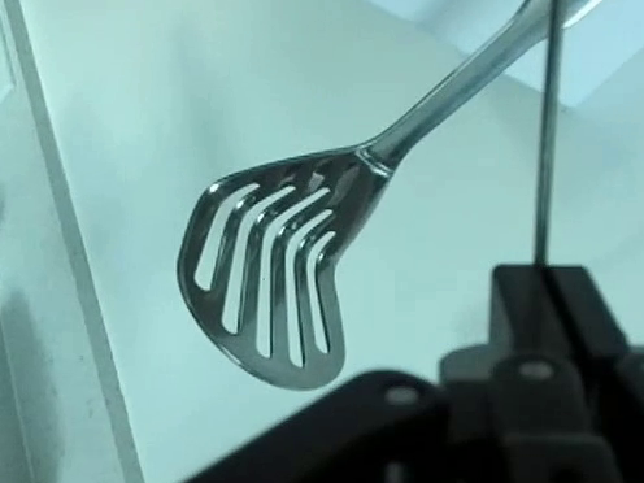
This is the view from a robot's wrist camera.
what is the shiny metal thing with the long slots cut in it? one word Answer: utensil
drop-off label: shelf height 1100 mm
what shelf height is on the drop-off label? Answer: 1100 mm
I'd like the distance from the camera to the slotted spatula at (290, 272). Tell me briefly. Answer: The depth of the slotted spatula at (290, 272) is 40.6 centimetres.
Depth difference? the point at (70, 308) vs. the point at (413, 364). Use a full sentence. Answer: Relative to the point at (413, 364), the point at (70, 308) is further back by 22.7 centimetres.
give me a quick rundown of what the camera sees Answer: A shiny metal utensil with a slotted, bent head lies over a pale surface, its handle running up to the top right. Dark gripper parts fill the lower right, with a thin rod rising above them. The whole image has a bluish-green tint.
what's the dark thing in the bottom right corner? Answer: black robot gripper
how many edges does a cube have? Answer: 12 edges
